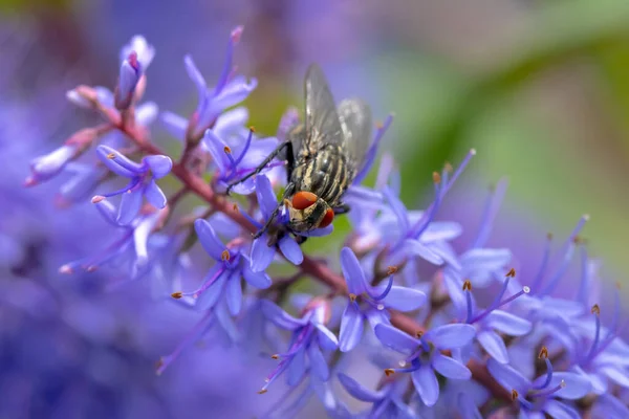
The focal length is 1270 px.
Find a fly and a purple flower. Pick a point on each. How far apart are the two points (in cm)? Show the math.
Fly: pixel (321, 156), depth ≈ 7.7 cm
Purple flower: pixel (219, 92), depth ≈ 7.9 cm
Offset across the image ≈ 0.7 cm
Depth offset = 7.9 - 7.7 = 0.2 cm
Total distance = √(offset across the image² + depth offset²) = √(0.7² + 0.2²) = 0.7 cm
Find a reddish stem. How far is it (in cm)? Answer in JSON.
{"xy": [307, 262], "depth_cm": 7.8}
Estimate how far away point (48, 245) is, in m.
0.095
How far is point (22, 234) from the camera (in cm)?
9.5
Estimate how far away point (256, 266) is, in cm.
7.3
